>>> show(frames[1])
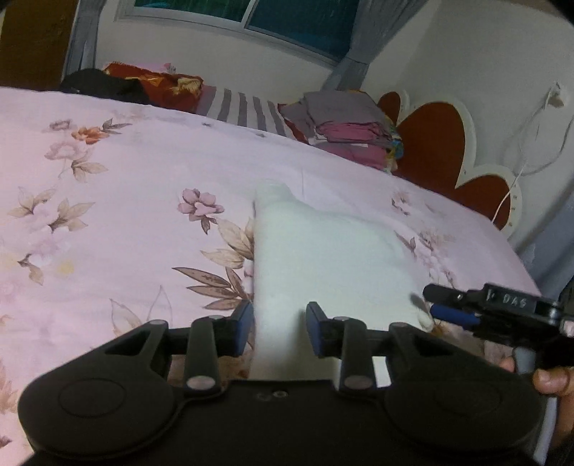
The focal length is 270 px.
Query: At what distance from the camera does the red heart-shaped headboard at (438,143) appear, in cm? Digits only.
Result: 120.4
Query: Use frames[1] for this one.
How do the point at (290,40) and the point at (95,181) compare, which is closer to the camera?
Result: point at (95,181)
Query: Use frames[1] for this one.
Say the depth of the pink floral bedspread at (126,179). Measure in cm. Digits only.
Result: 21.2
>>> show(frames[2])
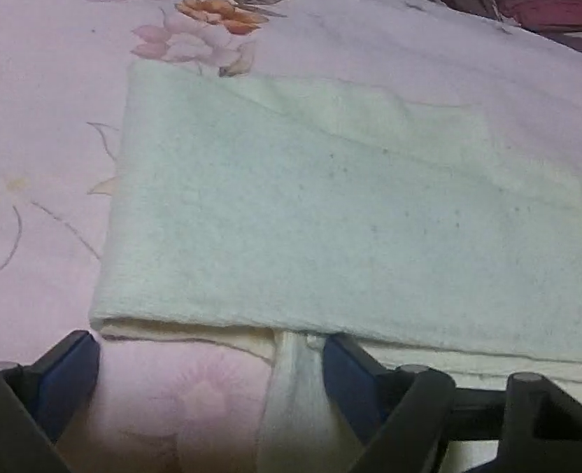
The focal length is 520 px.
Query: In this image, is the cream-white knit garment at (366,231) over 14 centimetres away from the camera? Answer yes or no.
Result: Yes.
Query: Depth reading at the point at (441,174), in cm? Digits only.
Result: 24.3
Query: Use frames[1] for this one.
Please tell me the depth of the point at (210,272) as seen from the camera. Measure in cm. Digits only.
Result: 18.6
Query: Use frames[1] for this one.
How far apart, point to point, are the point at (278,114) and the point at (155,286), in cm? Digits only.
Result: 153.2
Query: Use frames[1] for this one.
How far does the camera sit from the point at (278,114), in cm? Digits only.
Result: 146.1
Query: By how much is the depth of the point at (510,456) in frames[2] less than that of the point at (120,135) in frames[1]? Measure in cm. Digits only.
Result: 18.6
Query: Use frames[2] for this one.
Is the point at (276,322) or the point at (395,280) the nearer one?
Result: point at (276,322)
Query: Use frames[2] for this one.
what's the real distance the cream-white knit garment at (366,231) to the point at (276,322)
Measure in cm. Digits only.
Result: 6.0
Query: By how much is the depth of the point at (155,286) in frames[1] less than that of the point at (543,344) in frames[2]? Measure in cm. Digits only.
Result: 2.7
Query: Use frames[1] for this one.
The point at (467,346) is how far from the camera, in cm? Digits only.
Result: 25.9
